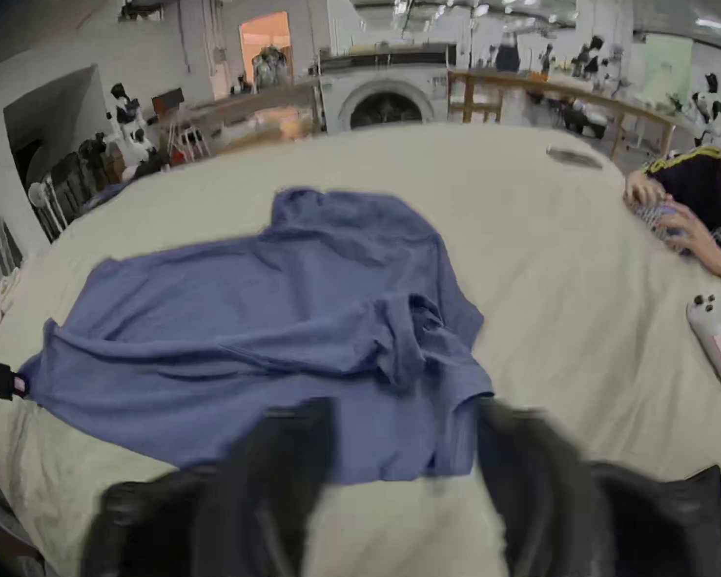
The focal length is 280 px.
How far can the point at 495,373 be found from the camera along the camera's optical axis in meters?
0.196

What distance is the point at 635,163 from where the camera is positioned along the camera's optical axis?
1.933m

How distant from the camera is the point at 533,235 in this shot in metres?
0.304

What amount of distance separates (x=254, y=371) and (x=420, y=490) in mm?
164

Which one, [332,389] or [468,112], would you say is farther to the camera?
[468,112]

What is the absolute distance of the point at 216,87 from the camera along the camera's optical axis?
4.313 meters

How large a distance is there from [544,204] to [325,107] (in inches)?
45.98

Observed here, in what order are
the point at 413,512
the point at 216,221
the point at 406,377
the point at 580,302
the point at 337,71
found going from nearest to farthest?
the point at 413,512
the point at 406,377
the point at 580,302
the point at 216,221
the point at 337,71

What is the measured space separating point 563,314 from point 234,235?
449 mm

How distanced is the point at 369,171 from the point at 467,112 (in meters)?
1.055

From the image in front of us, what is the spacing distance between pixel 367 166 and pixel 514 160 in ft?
1.039

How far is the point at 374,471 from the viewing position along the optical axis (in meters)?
0.162

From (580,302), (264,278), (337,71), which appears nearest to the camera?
(580,302)

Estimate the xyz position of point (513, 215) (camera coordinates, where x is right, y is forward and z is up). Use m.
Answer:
(0.214, 0.341, 0.103)

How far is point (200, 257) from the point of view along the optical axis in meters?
0.368

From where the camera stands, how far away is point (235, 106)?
120.7 cm

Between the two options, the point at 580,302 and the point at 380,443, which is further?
the point at 580,302

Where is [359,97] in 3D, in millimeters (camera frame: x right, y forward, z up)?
(-34, 1100, 886)

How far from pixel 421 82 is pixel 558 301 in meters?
1.234

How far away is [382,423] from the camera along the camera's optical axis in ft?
0.606

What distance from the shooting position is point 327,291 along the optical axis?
278mm

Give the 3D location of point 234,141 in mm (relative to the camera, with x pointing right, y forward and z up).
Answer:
(-919, 1657, 1001)

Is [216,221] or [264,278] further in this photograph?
[216,221]
